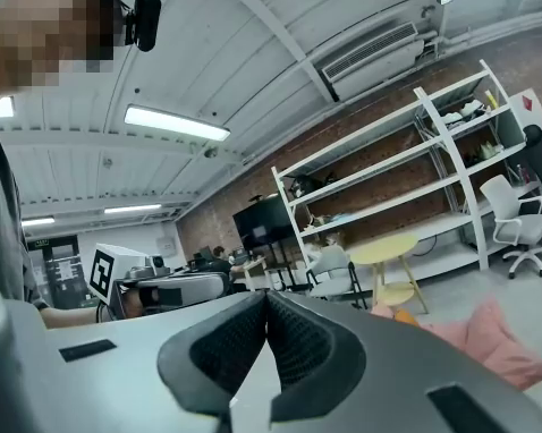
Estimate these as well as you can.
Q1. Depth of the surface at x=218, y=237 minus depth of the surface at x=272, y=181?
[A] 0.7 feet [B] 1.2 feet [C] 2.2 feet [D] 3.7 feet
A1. D

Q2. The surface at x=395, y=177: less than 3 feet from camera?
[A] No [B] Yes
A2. A

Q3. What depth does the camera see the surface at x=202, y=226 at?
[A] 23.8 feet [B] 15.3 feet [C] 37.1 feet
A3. B

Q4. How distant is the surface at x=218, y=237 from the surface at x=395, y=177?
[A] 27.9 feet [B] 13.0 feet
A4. B

